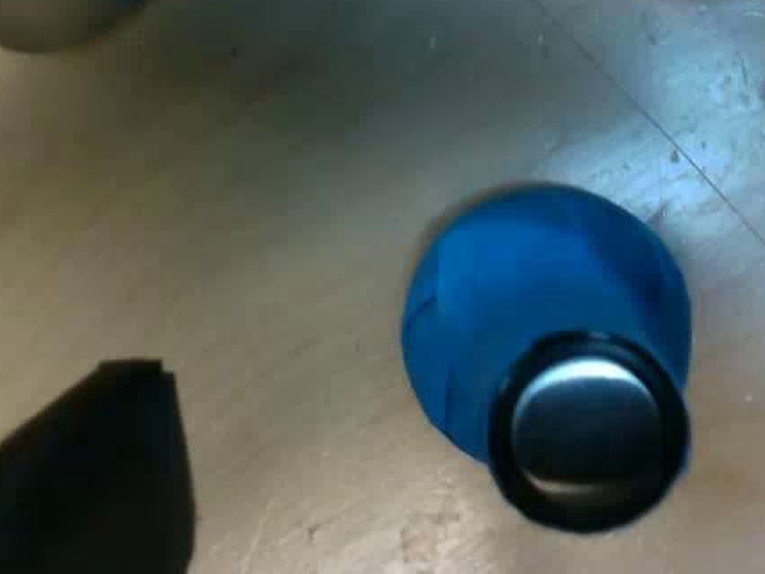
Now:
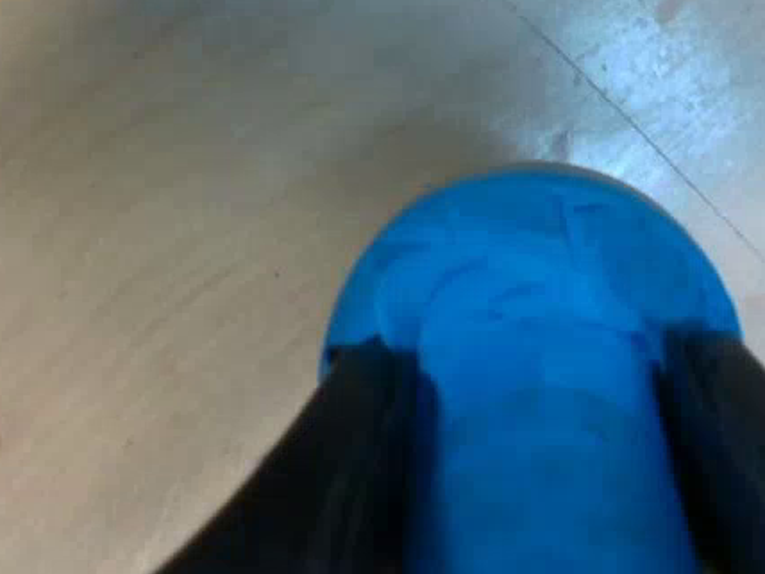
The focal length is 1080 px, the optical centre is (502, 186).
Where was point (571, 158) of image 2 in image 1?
[663, 238]
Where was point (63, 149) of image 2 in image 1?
[149, 210]
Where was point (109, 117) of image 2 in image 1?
[198, 179]
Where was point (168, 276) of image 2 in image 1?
[249, 343]
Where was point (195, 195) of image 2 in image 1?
[280, 262]
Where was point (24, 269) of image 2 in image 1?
[104, 330]
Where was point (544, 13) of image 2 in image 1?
[644, 87]
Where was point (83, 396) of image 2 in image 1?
hidden
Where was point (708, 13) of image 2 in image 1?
out of view
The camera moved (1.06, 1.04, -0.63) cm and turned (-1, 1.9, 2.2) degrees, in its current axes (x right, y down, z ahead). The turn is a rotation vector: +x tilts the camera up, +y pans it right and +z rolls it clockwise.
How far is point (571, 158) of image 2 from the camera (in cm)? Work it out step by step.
In image 1: (663, 238)
Lens distortion: small
With the camera's turn undone = (663, 238) rotated by (1, -1.9, -2.2) degrees = (628, 213)
Disparity in x = 628 - 571 = 57 px
Pixels from centre = 628 - 502 = 126 px
Depth = (focal length * move right - pixels from centre * move ahead) / disparity = (1080 * 1.06 - 126 * (-0.63)) / 57 = (1144.8 - (-79.38)) / 57 = 1224.18 / 57 = 21.5 cm
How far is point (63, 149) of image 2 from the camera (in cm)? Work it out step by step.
In image 1: (149, 210)
Lens distortion: small
With the camera's turn undone = (149, 210) rotated by (1, -1.9, -2.2) degrees = (110, 206)
Disparity in y = 206 - 149 = 57 px
Pixels from centre = 206 - 186 = 20 px
Depth = (focal length * move down - pixels from centre * move ahead) / disparity = (1080 * 1.04 - 20 * (-0.63)) / 57 = (1123.2 - (-12.6)) / 57 = 1135.8 / 57 = 19.9 cm
